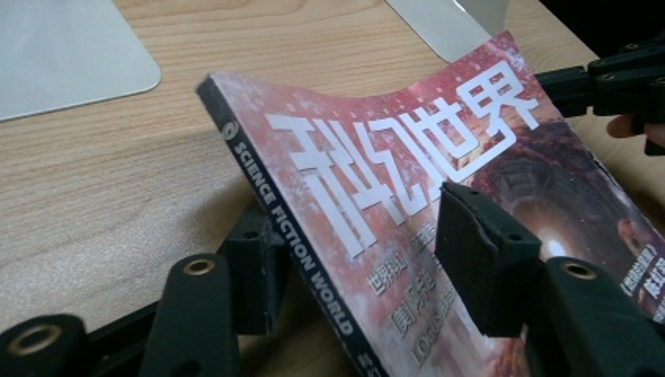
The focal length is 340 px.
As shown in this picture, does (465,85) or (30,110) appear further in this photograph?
(465,85)

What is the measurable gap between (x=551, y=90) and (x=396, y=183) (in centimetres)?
13.1

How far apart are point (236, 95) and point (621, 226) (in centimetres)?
18.4

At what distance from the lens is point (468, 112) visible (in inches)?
6.54

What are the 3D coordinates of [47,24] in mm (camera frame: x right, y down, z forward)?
(-95, -55, 113)

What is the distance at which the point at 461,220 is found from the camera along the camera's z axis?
0.283 feet

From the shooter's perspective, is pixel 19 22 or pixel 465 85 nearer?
pixel 19 22

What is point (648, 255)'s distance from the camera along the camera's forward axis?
6.23 inches

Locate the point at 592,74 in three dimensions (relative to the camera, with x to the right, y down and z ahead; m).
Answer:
(0.149, -0.065, 0.192)

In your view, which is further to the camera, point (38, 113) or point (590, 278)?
point (38, 113)

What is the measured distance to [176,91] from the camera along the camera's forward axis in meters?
0.121

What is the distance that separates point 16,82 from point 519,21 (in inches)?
14.83

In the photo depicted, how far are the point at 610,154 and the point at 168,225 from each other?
310mm

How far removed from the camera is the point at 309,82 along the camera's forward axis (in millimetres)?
154

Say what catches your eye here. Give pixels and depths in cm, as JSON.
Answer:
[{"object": "cover", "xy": [406, 157], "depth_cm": 13.5}]

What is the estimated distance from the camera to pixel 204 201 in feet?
0.343

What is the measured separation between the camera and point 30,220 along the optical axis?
8.4cm

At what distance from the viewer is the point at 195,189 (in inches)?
4.15
